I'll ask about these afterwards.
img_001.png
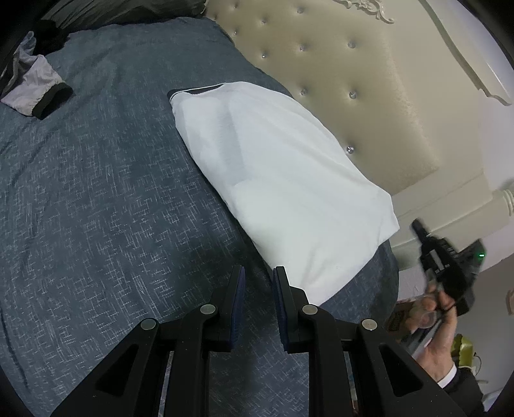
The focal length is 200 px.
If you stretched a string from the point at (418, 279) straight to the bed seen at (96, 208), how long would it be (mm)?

About 801 millimetres, straight-line.

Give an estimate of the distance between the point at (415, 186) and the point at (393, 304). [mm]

Close to 285 millimetres.

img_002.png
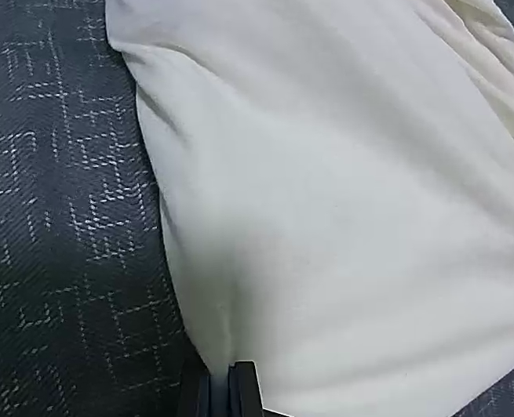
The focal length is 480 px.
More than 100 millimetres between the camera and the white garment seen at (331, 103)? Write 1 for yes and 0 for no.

1

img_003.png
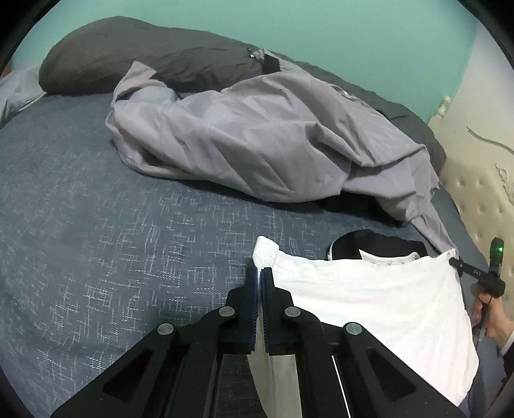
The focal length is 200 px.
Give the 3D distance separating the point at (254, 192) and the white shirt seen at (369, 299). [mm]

About 162 millimetres, straight-line.

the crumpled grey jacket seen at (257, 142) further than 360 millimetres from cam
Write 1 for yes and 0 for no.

0

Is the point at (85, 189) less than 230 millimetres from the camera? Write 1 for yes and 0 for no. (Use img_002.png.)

1

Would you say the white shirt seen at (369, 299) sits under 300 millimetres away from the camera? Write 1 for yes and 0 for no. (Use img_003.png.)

1

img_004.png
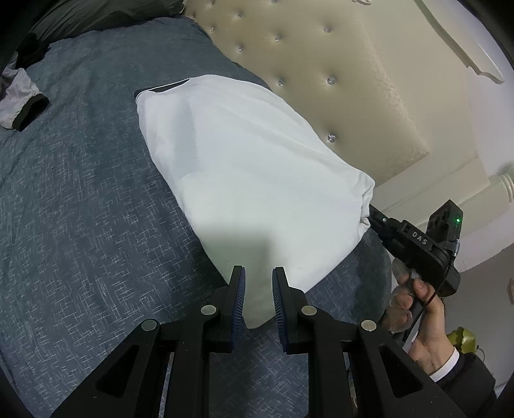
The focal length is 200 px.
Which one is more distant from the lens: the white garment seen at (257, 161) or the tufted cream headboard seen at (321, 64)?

The tufted cream headboard, I'd say.

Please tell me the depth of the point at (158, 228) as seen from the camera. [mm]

Maybe 209 millimetres.

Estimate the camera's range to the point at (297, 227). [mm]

Somewhere near 201 millimetres.

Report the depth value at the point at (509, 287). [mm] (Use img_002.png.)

Estimated at 198 millimetres.

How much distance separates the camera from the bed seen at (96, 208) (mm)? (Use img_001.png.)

Approximately 177 millimetres.

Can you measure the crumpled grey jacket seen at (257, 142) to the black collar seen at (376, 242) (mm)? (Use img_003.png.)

Straight line: 205 millimetres.

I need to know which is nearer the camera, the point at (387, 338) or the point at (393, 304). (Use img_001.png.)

The point at (387, 338) sits closer.

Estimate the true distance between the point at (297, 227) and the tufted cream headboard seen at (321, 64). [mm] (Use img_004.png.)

Around 396 millimetres, point to point.

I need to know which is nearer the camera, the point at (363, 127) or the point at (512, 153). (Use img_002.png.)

The point at (363, 127) is closer to the camera.

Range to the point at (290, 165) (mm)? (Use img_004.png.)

Estimated at 239 millimetres.

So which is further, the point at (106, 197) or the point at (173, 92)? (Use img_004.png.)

It would be the point at (173, 92).

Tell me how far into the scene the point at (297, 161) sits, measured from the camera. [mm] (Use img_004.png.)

Approximately 245 millimetres.

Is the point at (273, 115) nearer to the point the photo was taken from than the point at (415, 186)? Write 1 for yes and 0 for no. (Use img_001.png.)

1

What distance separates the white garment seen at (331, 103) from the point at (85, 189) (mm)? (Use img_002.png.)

Just about 87 millimetres.

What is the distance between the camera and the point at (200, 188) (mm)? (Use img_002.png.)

138 millimetres, roughly.

